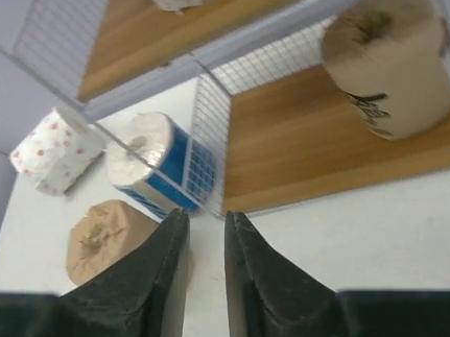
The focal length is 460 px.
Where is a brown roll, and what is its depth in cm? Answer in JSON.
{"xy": [385, 39], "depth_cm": 39.0}
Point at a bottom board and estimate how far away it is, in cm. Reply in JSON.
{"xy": [305, 151], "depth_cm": 53.1}
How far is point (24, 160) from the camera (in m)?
0.739
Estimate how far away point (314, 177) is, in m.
0.508
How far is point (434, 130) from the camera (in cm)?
44.9
